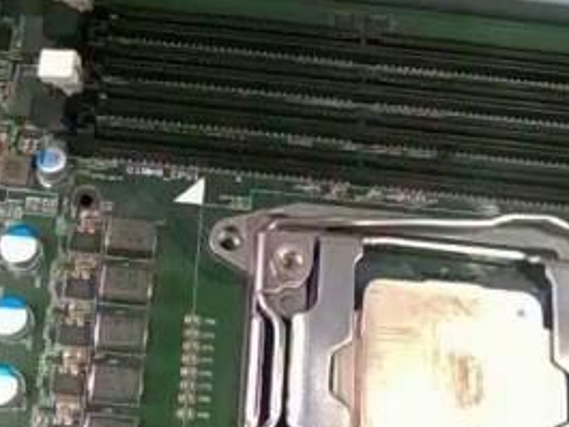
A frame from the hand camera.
At what distance from the camera does the point at [565, 209] appear? Give it in centimeters. Format: JSON
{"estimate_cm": 20.4}
What depth would a depth sensor at the camera report for the point at [469, 18]? Give it in centimeters. Format: JSON
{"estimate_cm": 21.2}
If I'm looking through this camera, how far away is the point at [52, 41]? Give it in centimeters. Format: JSON
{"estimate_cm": 19.1}
Please determine how far apart the point at [44, 177] and the point at [183, 378] are. Give it in centimeters. Format: JSON
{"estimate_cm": 5.3}
Where along the depth axis is the point at [9, 333], counting from the camera? Give it in centimeters. Format: JSON
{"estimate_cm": 16.5}
Depth of the point at [149, 277] from the viewer? Give it in centimeters. Format: JSON
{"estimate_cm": 17.4}
Estimate the distance that separates the point at [9, 333] and the point at [52, 41]. Give it in centimeters. Format: JSON
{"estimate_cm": 6.9}
Has the point at [44, 177] got more than 9.2 cm of space between it and the camera? Format: JSON
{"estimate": true}
